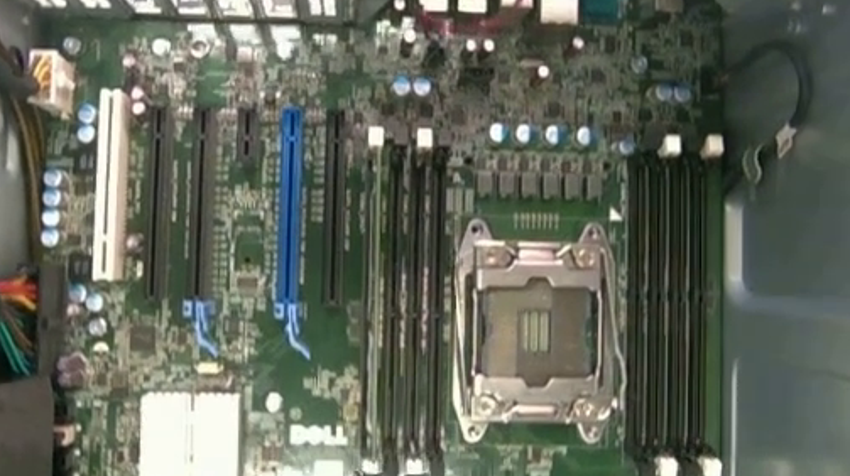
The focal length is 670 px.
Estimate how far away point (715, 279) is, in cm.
31.8
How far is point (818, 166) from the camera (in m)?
0.26
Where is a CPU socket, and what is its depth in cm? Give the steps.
Position in the image: (534, 321)
Endpoints: (535, 242), (535, 422)
Apparent size = 422 - 242 = 180 px
Actual size ≈ 8.4 cm
Distance = focal length × actual size / apparent size = 670 × 8.4 / 180 = 31.3 cm
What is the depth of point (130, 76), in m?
0.31
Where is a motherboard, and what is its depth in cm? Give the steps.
Position in the image: (391, 248)
Endpoints: (68, 307), (718, 295)
Apparent size = √((718 - 68)² + (307 - 295)²) = 650 px
Actual size ≈ 30.5 cm
Distance = focal length × actual size / apparent size = 670 × 30.5 / 650 = 31.4 cm
